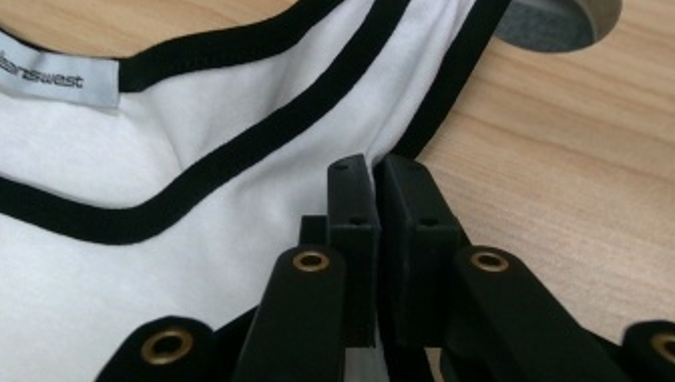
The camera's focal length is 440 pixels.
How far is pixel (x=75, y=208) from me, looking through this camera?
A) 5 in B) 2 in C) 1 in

A

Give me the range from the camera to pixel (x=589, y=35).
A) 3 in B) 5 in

B

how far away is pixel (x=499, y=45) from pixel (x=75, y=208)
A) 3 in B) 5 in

B

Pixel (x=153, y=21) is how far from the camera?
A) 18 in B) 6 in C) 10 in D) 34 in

B

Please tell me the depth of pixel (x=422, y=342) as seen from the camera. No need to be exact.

3 in

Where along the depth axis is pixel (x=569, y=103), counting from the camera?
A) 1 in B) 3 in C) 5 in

C

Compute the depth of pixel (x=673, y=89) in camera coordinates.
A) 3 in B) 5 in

B

